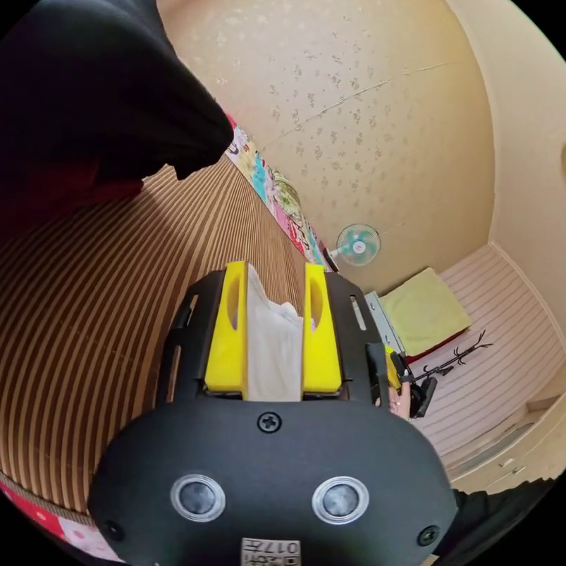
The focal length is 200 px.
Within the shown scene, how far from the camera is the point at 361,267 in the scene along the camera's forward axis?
2.534 meters

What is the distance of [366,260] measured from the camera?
1890 millimetres

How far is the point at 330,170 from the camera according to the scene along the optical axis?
5.228ft

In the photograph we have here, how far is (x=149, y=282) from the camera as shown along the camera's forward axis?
0.744 feet

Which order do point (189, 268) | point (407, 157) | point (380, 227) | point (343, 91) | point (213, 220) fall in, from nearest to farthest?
point (189, 268) → point (213, 220) → point (343, 91) → point (407, 157) → point (380, 227)

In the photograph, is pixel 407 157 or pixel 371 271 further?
pixel 371 271

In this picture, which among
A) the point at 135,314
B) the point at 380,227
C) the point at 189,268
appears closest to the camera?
the point at 135,314

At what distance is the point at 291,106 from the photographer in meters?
1.169

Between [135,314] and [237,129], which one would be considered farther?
[237,129]

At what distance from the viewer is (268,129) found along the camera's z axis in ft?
4.241

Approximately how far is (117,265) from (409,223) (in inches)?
106.22

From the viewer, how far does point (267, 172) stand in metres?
1.364

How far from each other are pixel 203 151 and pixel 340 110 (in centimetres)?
170.5

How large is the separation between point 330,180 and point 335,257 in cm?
81.5

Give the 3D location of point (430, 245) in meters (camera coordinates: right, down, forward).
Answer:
(2.159, -0.501, 2.416)

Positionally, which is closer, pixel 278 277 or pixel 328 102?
pixel 278 277

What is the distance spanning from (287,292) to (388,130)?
71.72 inches

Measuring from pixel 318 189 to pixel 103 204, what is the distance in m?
1.815

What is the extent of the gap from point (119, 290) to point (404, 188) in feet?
7.902

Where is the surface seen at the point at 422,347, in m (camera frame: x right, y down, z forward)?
(1.879, 0.906, 2.249)

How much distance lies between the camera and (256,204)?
788 mm

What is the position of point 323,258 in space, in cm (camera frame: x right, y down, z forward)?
(38.4, -22.7, 183.2)

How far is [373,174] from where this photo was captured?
164.4 cm
